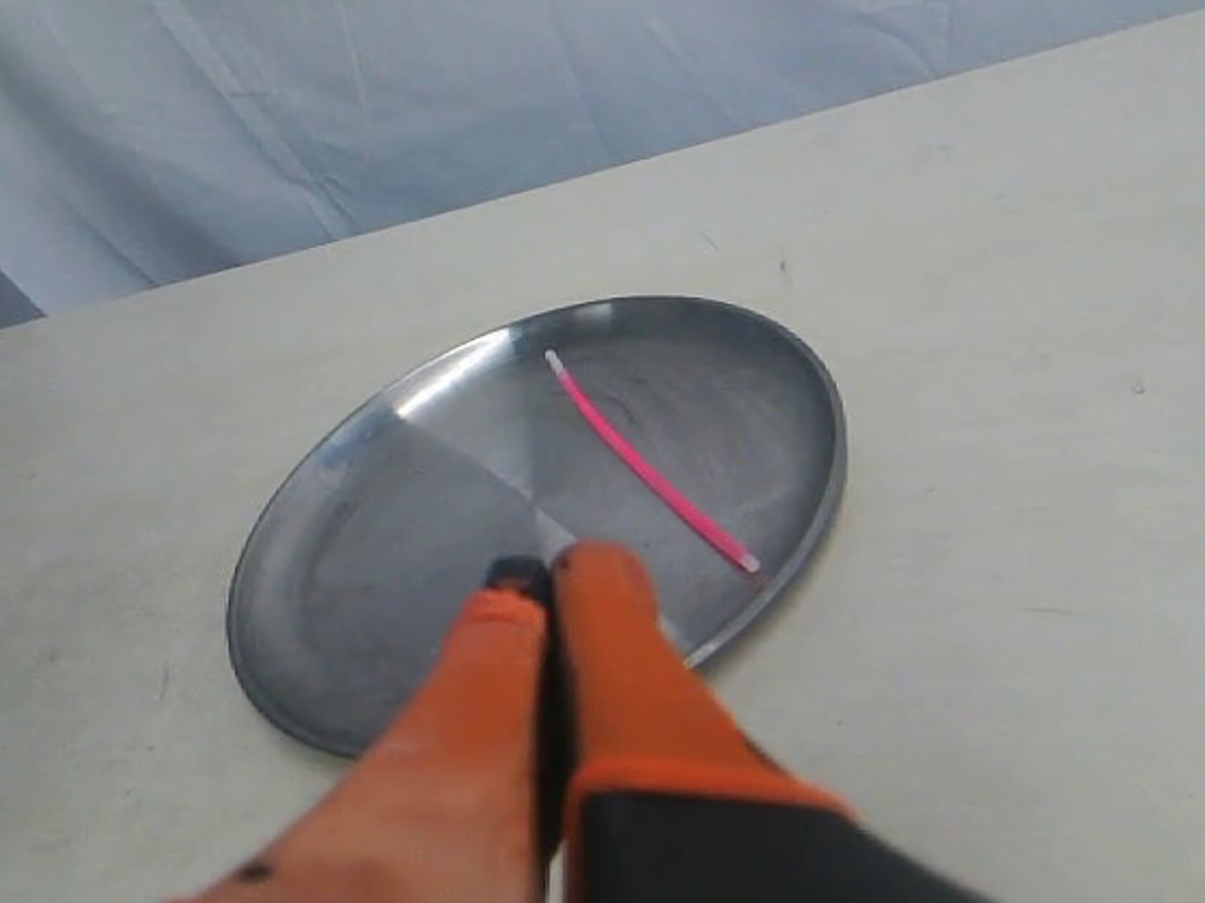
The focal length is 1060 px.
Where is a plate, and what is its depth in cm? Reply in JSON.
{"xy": [471, 464], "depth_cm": 46.9}
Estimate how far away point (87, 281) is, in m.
0.984
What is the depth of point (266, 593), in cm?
43.4
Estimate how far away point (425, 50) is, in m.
0.790
